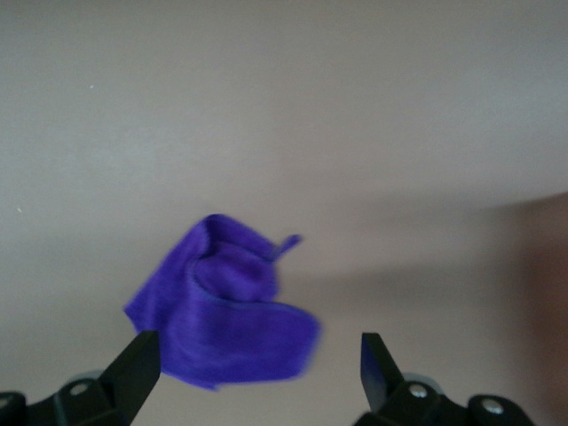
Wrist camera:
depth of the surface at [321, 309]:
0.314 meters
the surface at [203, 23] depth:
0.290 meters
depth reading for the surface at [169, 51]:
0.294 meters
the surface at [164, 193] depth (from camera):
0.310 meters
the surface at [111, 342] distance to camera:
0.331 meters
